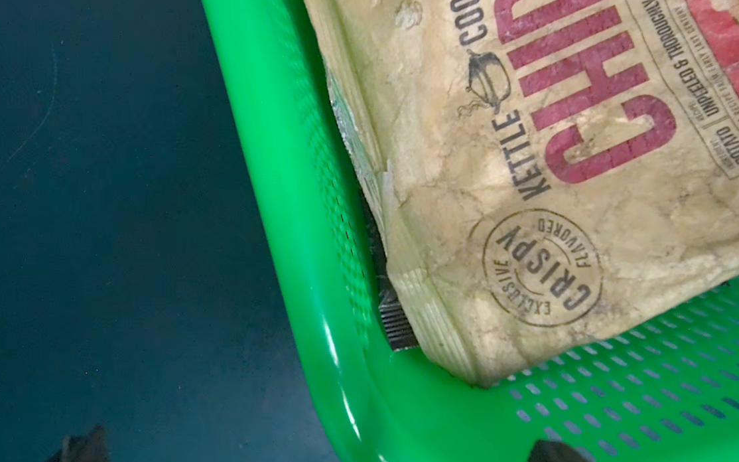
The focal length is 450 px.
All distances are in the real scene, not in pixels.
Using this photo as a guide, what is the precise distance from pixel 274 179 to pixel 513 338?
0.367 feet

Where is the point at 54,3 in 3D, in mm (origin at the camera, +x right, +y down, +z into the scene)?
(-152, -103, 196)

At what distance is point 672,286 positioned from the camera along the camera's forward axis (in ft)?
0.606

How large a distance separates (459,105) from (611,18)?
6.7cm

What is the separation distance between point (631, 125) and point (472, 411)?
0.395 feet

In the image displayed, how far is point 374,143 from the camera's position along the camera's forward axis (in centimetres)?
17.9

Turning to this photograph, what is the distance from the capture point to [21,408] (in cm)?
19.6

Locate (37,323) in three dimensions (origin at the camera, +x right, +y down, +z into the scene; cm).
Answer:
(-15.8, 4.1, 19.6)

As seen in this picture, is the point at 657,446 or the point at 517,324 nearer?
the point at 657,446

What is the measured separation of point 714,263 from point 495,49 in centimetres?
11.3

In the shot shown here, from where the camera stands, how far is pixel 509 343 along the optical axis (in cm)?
17.9

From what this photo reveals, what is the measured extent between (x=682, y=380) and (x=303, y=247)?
14.2 centimetres

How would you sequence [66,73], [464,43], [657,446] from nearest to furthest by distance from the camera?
1. [657,446]
2. [464,43]
3. [66,73]

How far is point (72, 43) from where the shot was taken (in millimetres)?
197

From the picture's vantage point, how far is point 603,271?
0.182 m

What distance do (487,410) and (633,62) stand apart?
5.40 inches

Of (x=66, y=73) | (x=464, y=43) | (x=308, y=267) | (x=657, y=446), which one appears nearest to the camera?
(x=308, y=267)

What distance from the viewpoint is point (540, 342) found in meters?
0.180

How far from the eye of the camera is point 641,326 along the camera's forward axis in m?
0.201

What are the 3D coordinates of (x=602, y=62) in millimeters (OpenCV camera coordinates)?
(90, -62, 184)

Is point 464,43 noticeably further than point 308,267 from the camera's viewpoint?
Yes

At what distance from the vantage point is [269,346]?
213 millimetres

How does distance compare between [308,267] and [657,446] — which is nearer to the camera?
[308,267]
